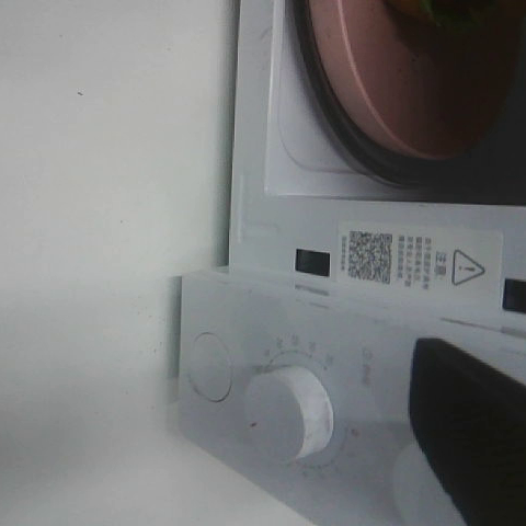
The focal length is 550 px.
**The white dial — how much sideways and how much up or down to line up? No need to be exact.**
2 inches right, 3 inches down

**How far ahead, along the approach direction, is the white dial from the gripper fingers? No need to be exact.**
3 inches

